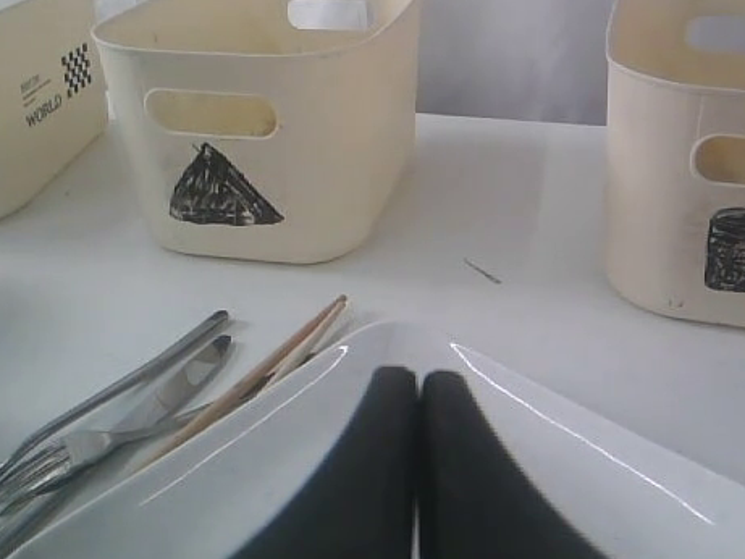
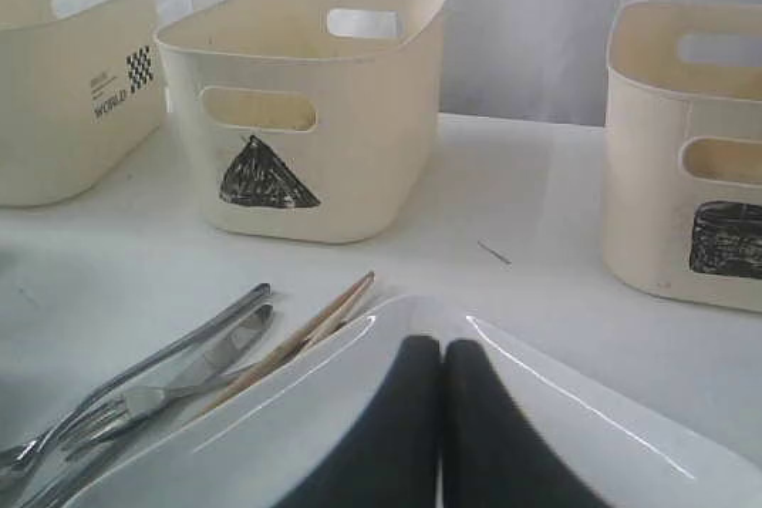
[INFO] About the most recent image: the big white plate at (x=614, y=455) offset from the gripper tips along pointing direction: 174 mm
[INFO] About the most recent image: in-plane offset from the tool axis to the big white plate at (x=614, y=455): 86 mm to the right, then 159 mm down
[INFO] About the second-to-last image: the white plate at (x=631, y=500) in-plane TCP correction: 92 mm to the right, then 157 mm down
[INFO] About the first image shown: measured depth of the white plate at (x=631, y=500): 338 mm
